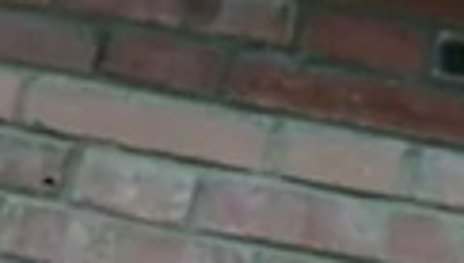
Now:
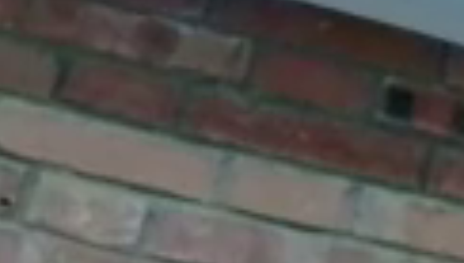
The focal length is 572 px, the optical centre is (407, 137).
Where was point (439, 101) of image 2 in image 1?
out of view
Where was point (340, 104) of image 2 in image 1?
[393, 63]
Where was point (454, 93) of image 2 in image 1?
out of view
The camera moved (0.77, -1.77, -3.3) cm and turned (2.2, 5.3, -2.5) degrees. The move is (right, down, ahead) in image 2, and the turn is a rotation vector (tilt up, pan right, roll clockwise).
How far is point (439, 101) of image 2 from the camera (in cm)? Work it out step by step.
Match in image 1: out of view, so can't triangulate
Estimated depth ≈ 58.1 cm
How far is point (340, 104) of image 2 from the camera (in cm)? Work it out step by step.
Match in image 1: (393, 63)
Lens distortion: small
With the camera's turn undone = (393, 63) rotated by (-2.2, -5.3, 2.5) degrees = (343, 83)
Parallax in y = 83 − 104 = -21 px
Pixels from centre = 83 − 137 = -54 px
Depth = (focal length × move down − pixels from centre × move ahead) / parallax = (572 × (-1.77) − (-54) × (-3.3)) / (-21) = (-1012.44 − 178.2) / (-21) = -1190.64 / (-21) = 56.7 cm
